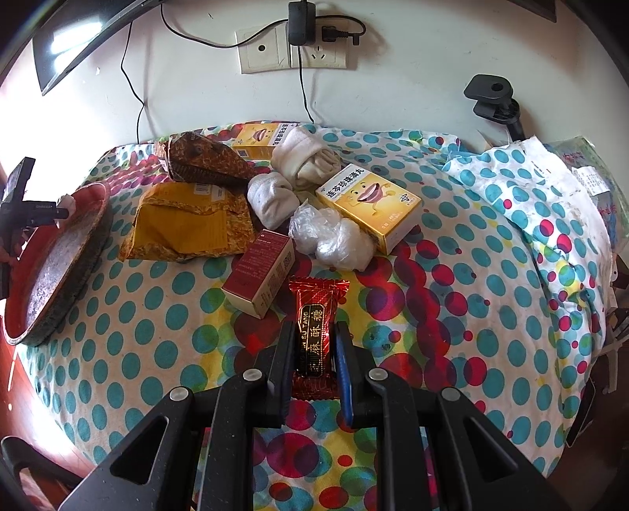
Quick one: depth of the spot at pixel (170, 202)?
Around 19.9 cm.
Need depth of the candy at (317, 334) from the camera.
Around 11.0 cm.
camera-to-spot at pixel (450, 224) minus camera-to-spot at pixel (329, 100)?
Around -9.4 cm.
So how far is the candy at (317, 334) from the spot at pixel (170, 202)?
Around 19.2 cm.
